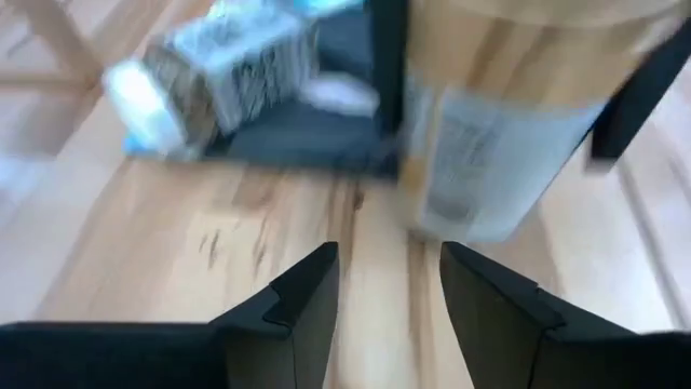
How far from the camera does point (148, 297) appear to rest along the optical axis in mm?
150

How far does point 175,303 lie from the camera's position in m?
0.149

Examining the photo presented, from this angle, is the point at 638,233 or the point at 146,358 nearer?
the point at 146,358

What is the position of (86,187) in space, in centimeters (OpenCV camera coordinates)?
(-13.8, -0.6, 18.2)

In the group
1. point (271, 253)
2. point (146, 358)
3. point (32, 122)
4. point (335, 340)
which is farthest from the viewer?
point (32, 122)

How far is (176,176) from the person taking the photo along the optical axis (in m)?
0.187

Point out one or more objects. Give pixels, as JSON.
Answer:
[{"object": "jar", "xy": [487, 141]}]

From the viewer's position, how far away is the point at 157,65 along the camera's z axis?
0.160 meters

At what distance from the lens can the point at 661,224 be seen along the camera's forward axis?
0.574 ft

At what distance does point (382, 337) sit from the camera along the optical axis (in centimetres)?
14.3

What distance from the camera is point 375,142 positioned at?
0.194 meters

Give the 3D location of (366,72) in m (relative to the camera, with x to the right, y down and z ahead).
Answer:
(0.011, -0.078, 0.217)

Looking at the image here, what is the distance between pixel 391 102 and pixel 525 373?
0.081 m

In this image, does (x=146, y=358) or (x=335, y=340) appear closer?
(x=146, y=358)

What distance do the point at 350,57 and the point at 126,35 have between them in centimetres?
17.8

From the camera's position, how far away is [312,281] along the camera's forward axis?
3.04 inches

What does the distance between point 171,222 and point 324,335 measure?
0.396 ft

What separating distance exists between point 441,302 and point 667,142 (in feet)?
0.588
